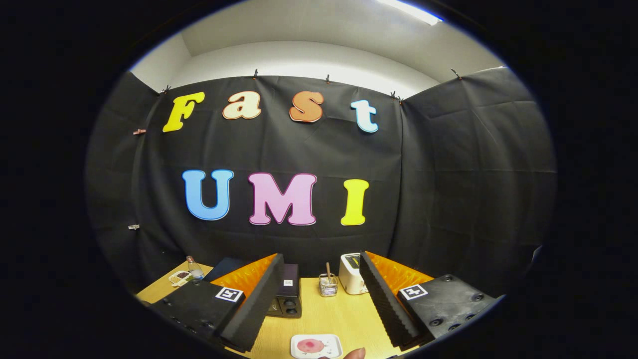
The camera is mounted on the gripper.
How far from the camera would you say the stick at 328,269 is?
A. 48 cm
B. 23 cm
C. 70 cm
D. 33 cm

C

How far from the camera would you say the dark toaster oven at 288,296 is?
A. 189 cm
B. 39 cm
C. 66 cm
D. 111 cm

B

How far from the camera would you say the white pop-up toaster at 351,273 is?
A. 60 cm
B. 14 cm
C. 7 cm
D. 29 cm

A

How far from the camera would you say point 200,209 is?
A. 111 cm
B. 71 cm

B

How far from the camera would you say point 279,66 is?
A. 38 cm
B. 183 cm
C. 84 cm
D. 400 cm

C

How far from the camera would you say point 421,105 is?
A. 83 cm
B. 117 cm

A

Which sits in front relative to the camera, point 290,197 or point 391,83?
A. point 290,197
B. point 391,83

A

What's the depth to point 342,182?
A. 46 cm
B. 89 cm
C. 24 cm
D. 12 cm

B

